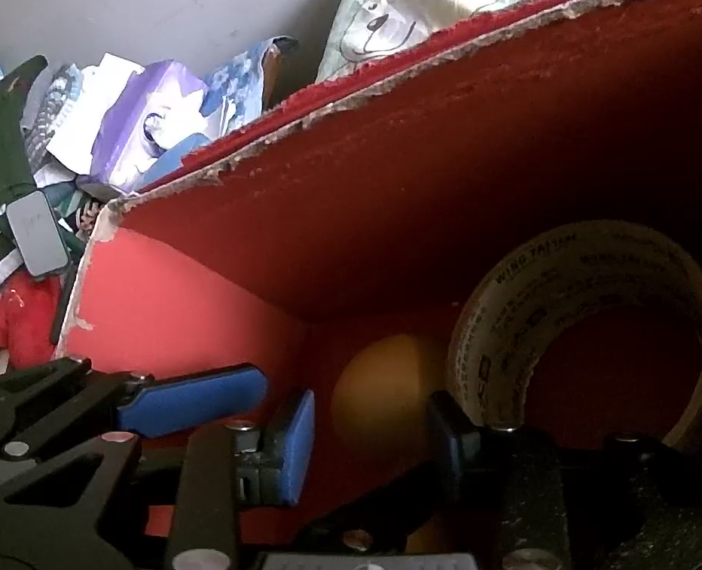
**Question:** What's the distance to the spot at pixel x=599, y=266 from the camera position, in centimetres? Leave out the unit.
**Answer:** 16.9

**Question:** Need the farther of the spot at pixel x=285, y=117 and the spot at pixel x=237, y=25 from the camera.
**Answer:** spot at pixel x=237, y=25

**Question:** Compare the spot at pixel x=402, y=457 with the spot at pixel x=193, y=352: which one is closer to the camera?
**Answer:** spot at pixel x=402, y=457

**Question:** What's the length of the vector from the spot at pixel x=237, y=25 to the spot at pixel x=557, y=69, in centimetres? Leave out the unit.
**Answer:** 59.4

